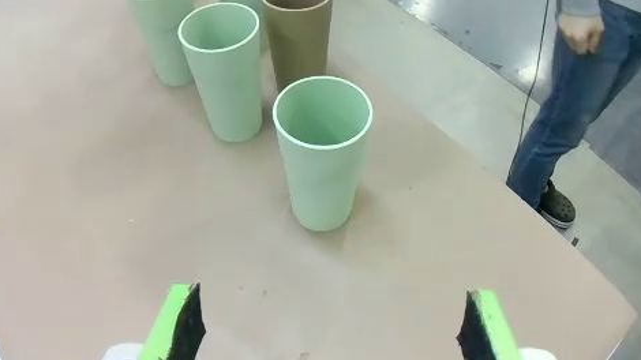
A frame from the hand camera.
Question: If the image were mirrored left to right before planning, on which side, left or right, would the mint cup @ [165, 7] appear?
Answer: right

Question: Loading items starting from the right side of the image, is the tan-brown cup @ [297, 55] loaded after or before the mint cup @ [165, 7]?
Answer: before

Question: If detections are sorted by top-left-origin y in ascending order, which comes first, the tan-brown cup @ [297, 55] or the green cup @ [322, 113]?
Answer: the tan-brown cup

